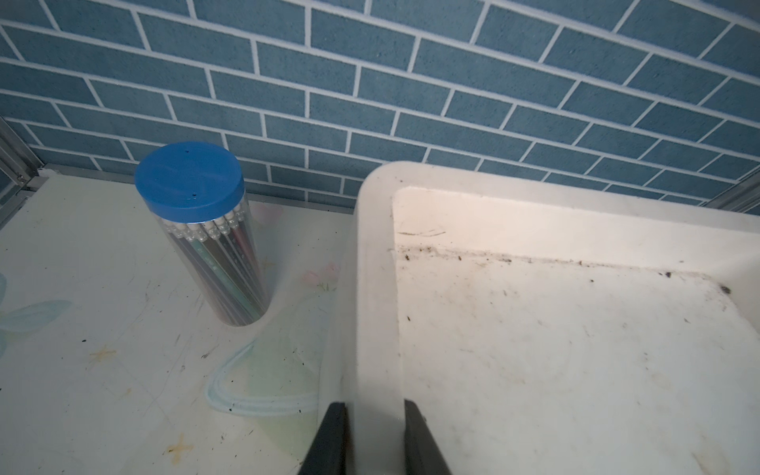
how much to move the arm left or right and up or down so it lines up with the blue-lidded pencil tube at pixel (206,230)
Give it in cm. No need to be exact. Answer in JSON. Positive means right and up.
Answer:
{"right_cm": -12, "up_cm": 1}
Along the approach axis, how far is the blue-lidded pencil tube at pixel (206,230) ahead of the jaws? Give it in cm. No need to be exact. Answer in JSON.
Answer:
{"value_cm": 12}
